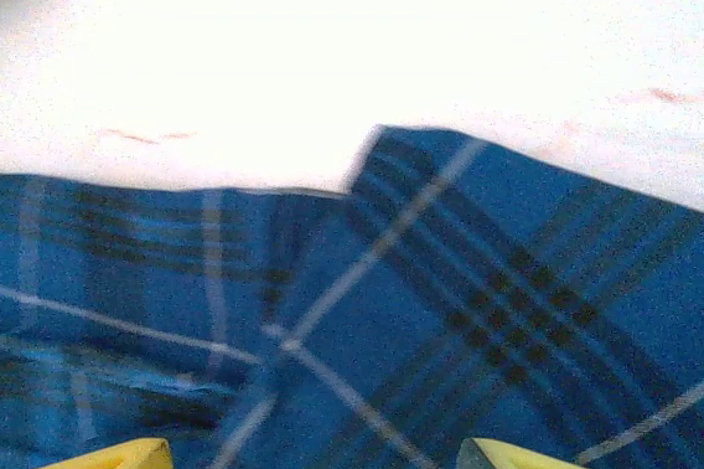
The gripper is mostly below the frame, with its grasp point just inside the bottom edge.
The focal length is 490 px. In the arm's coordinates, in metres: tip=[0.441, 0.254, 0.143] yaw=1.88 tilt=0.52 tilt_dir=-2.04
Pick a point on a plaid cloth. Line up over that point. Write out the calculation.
Plaid cloth: at (316, 345)
Going straight down, the gripper lands at: (409, 357)
Offset right in the picture ≈ -0.031 m
Offset up in the picture ≈ 0.004 m
Picture right, in the arm's axes = (cos(yaw), sin(yaw)) = (cos(1.88), sin(1.88)) = (-0.304, 0.953)
Picture up, in the arm's axes = (-sin(yaw), cos(yaw)) = (-0.953, -0.304)
Move = offset right × picture right + offset up × picture up = -0.031 × (-0.304, 0.953) + 0.004 × (-0.953, -0.304) = (0.006, -0.031) m
New position = tip + move = (0.441, 0.254) + (0.006, -0.031) = (0.447, 0.223) m
Distance to move = √(0.006² + (-0.031)²) = 0.032 m
Lined up to begin with (within 0.02 m)? 0.032 ≥ 0.02, so no
